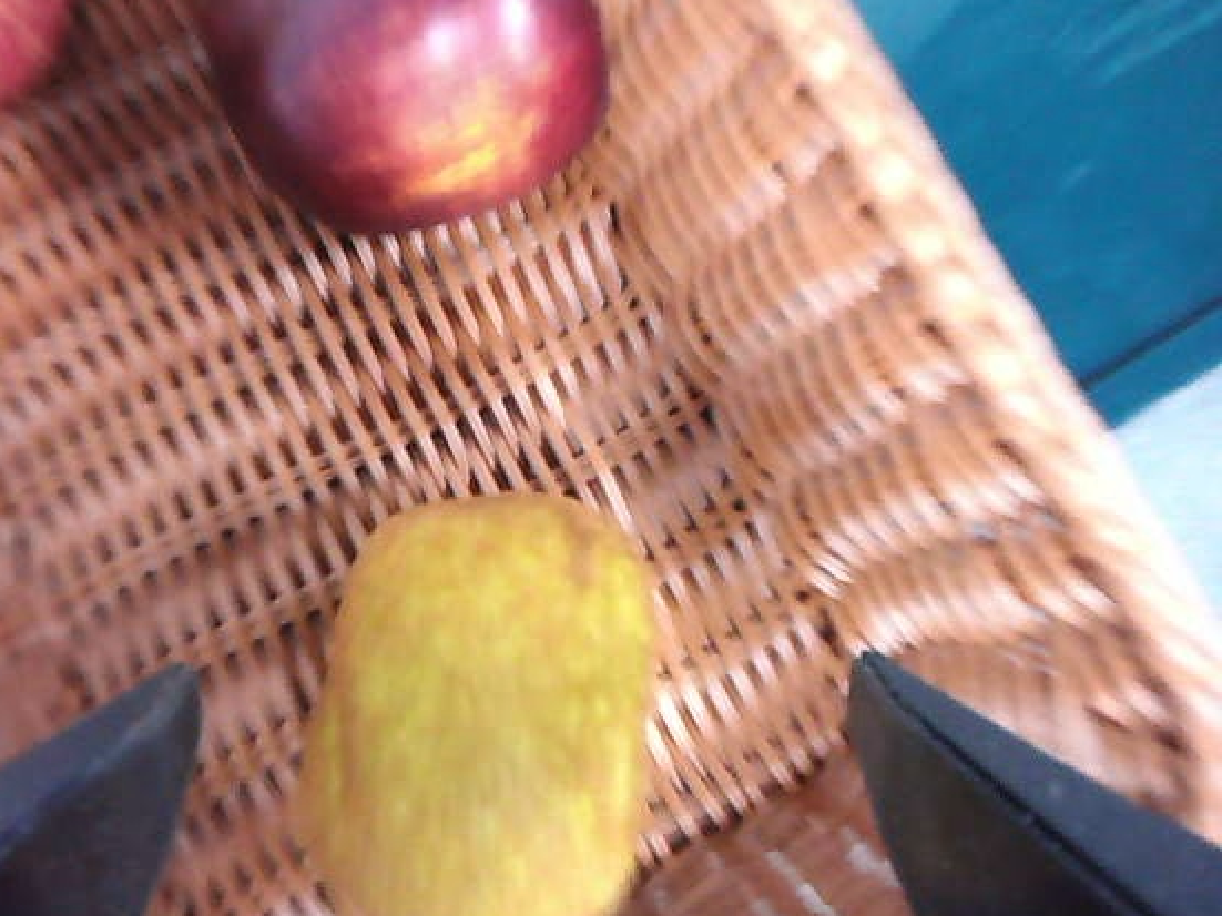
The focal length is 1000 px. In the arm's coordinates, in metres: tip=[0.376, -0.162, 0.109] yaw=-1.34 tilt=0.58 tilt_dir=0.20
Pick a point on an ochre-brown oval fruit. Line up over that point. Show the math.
Ochre-brown oval fruit: pixel (480, 721)
Where the gripper would land: (534, 684)
Gap right in the picture ≈ -0.008 m
Gap up in the picture ≈ -0.005 m
Picture right, in the arm's axes = (cos(yaw), sin(yaw)) = (cos(-1.34), sin(-1.34)) = (0.229, -0.973)
Picture up, in the arm's axes = (-sin(yaw), cos(yaw)) = (0.973, 0.229)
Move = gap right × picture right + gap up × picture up = -0.008 × (0.229, -0.973) + (-0.005) × (0.973, 0.229) = (-0.007, 0.007) m
Target = tip + move = (0.376, -0.162) + (-0.007, 0.007) = (0.369, -0.155) m
Distance to move = √((-0.007)² + 0.007²) = 0.010 m
Lined up before the move (within 0.02 m)? 0.010 < 0.02, so yes
